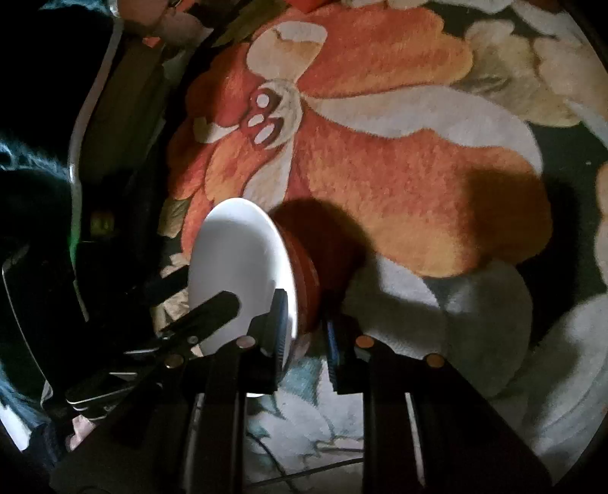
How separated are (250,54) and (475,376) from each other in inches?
13.17

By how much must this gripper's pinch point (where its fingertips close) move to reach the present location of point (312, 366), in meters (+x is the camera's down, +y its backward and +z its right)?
(0.049, -0.017, 0.007)

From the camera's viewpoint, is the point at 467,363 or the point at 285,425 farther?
the point at 285,425

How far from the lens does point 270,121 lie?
169 mm

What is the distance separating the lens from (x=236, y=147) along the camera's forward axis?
7.54 inches

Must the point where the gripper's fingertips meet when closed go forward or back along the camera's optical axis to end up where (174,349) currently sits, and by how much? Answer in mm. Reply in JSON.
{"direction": "back", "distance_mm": 28}

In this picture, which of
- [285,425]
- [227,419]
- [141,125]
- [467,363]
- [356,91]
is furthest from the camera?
[141,125]

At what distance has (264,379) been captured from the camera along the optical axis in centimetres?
6.5

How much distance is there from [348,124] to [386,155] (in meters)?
0.034

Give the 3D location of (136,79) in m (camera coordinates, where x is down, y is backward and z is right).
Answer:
(-0.241, -0.216, -0.242)

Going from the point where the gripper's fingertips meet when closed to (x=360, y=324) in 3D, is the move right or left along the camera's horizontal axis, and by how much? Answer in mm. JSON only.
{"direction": "right", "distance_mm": 34}

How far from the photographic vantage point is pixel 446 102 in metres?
0.096

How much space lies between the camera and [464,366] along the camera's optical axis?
0.091 meters

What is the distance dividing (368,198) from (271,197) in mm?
72

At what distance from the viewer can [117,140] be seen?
0.251 m

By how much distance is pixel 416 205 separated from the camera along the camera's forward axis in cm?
11.1

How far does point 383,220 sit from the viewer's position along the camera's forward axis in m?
0.121

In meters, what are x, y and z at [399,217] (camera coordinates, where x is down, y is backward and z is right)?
(-0.013, -0.116, 0.053)

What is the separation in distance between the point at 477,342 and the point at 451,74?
6.05 inches

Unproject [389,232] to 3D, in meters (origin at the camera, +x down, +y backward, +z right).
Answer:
(-0.005, -0.120, 0.048)

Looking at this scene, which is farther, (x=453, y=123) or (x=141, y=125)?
(x=141, y=125)

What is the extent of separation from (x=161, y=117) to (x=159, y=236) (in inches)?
7.71

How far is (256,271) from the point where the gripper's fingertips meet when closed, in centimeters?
3.5

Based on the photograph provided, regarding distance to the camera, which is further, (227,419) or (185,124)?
(185,124)

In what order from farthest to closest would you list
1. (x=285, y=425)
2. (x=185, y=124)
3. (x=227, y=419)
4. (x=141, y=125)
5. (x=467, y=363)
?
(x=141, y=125) → (x=185, y=124) → (x=285, y=425) → (x=467, y=363) → (x=227, y=419)

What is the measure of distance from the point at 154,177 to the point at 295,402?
0.351 metres

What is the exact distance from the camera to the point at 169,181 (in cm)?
27.0
